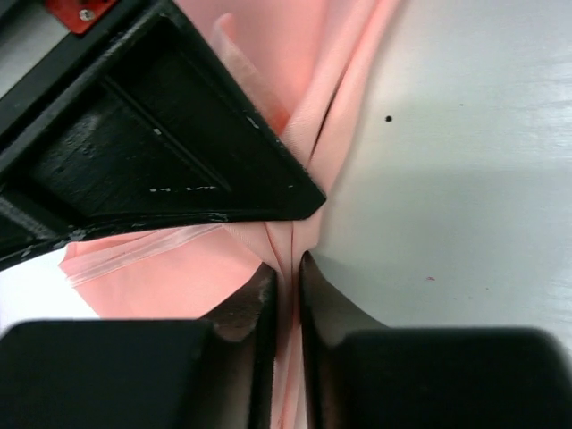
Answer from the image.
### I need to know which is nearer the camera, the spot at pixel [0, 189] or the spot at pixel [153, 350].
spot at pixel [153, 350]

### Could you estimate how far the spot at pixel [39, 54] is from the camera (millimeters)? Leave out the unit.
72

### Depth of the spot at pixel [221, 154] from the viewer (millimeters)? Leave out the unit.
103

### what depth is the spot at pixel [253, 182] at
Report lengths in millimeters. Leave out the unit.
113

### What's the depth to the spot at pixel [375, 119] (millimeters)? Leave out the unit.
127

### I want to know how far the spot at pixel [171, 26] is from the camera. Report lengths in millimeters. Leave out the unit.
80

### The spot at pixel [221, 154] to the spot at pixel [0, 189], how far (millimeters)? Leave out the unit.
53

